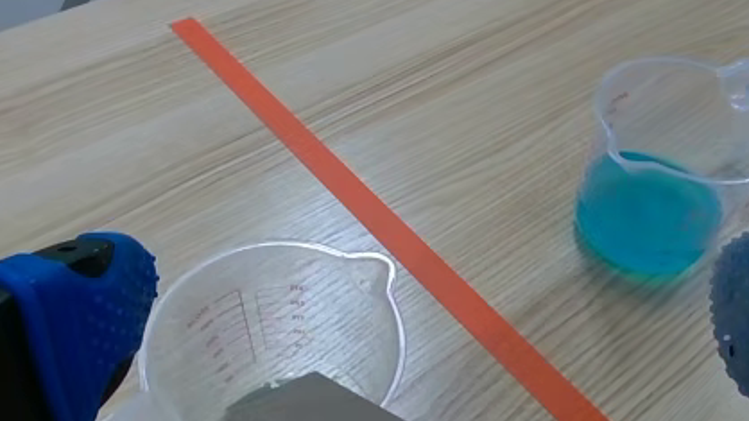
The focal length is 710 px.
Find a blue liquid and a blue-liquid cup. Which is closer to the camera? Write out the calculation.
Blue liquid: pixel (649, 221), depth: about 35.3 cm
Blue-liquid cup: pixel (688, 140), depth: about 39.6 cm
Comparison: 35.3 < 39.6
Closer to the camera: blue liquid
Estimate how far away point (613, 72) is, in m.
0.358
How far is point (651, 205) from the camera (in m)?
0.346
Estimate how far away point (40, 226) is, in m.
0.393
